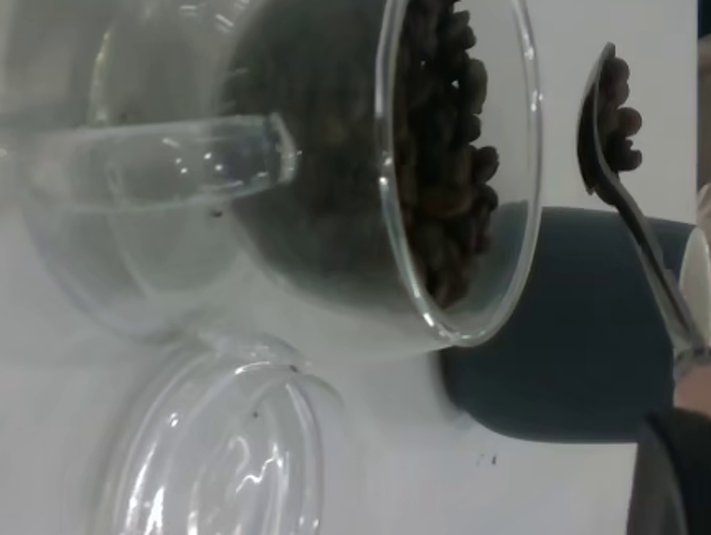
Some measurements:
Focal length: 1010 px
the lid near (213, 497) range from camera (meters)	0.264
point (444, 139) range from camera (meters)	0.218
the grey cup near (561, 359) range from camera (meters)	0.353
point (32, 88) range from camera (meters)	0.208
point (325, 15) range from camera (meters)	0.197
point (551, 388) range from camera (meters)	0.359
